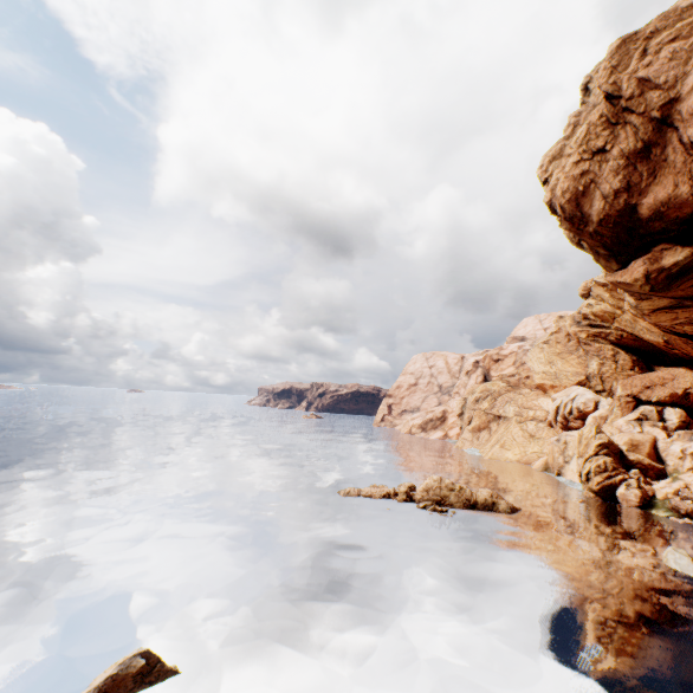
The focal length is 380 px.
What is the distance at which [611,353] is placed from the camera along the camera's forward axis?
6132 cm

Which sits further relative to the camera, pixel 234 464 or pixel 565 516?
pixel 234 464

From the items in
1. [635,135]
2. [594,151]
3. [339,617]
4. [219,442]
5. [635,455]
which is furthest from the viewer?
[219,442]

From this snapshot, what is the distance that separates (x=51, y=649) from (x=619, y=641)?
23.7 meters

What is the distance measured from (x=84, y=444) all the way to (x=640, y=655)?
68091 mm

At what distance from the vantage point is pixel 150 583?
61.8 feet

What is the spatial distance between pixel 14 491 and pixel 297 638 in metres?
31.9

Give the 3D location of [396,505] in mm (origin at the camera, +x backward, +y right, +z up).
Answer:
(-35642, 4716, -15203)

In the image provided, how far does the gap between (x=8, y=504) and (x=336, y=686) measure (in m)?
30.9

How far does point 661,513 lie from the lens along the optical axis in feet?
127

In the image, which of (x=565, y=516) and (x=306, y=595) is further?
(x=565, y=516)

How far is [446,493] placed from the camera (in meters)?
36.6

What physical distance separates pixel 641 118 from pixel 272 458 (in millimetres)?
52777

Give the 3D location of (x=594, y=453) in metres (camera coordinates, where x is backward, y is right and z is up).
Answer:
(-44.68, 28.95, -12.66)

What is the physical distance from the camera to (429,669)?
14.1m

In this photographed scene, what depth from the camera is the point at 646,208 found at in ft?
70.8

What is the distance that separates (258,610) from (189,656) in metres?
3.78

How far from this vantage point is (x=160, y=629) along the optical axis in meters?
15.4

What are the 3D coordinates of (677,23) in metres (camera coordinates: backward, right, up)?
(-20.92, 17.39, 17.00)

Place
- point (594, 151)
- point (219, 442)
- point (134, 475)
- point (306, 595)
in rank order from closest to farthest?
point (306, 595) < point (594, 151) < point (134, 475) < point (219, 442)

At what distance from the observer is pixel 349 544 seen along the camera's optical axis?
25.6 meters

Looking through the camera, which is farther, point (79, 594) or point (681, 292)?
point (681, 292)

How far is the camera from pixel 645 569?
24.8m
